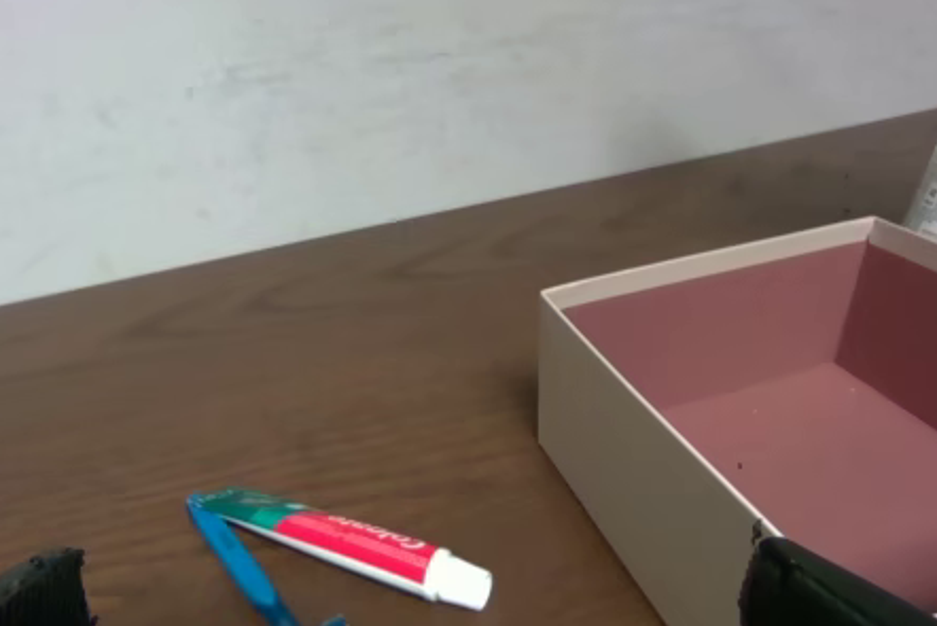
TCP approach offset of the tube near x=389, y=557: 14.8 cm
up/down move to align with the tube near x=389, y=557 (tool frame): down by 13.9 cm
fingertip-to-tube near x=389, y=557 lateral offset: left by 0.5 cm
